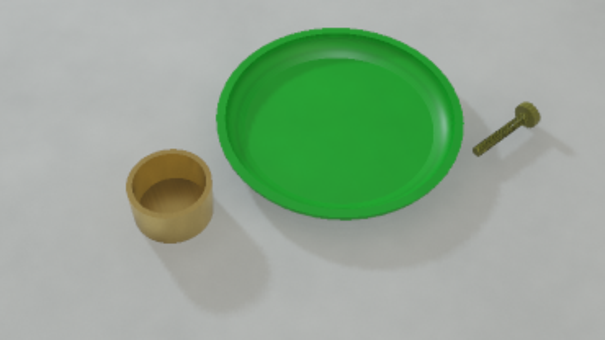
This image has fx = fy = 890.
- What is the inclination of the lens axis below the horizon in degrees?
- 53°
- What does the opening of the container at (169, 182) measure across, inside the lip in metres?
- 0.04m
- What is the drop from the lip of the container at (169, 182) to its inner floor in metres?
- 0.02m
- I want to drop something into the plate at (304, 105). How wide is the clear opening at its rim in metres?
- 0.12m
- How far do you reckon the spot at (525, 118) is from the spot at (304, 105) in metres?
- 0.12m
